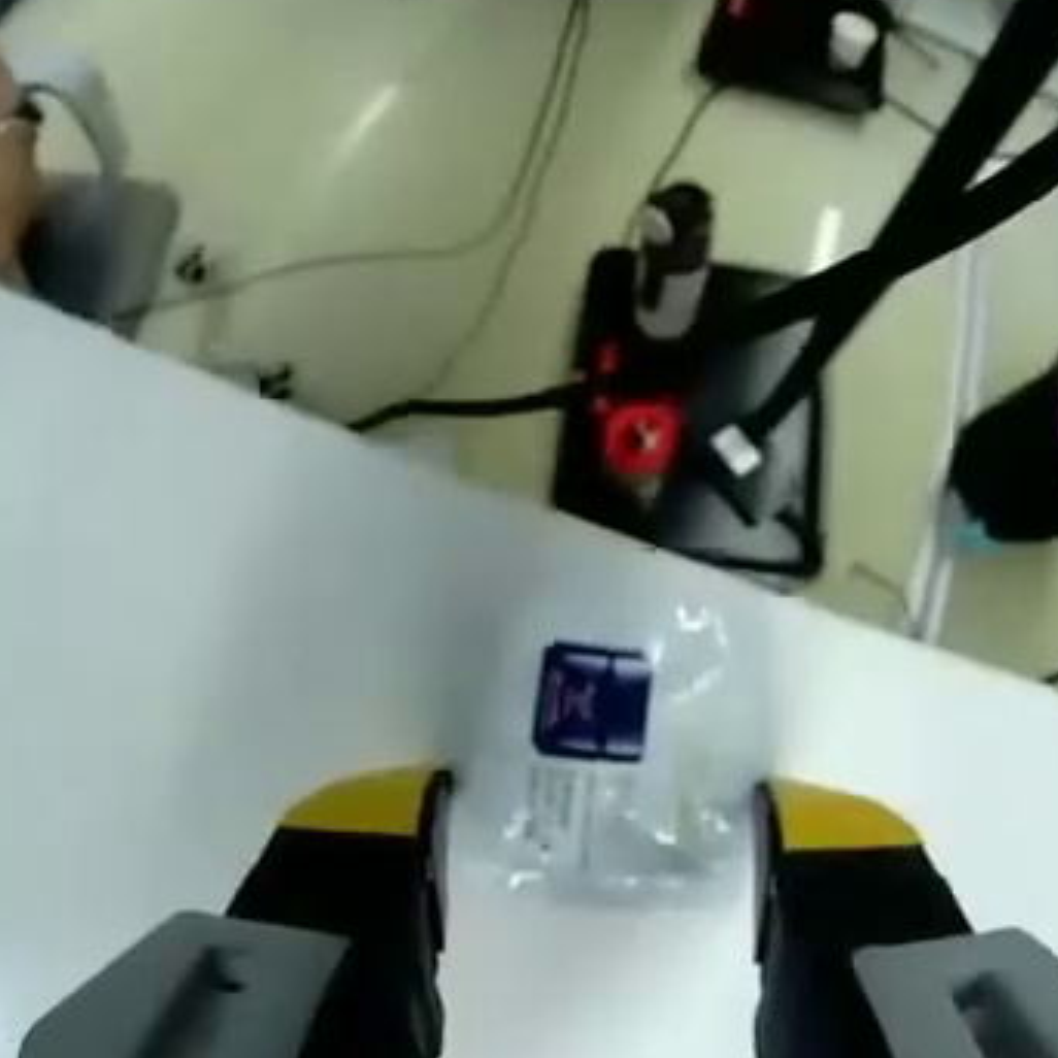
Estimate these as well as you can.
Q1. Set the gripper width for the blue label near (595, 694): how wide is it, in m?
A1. 0.02 m

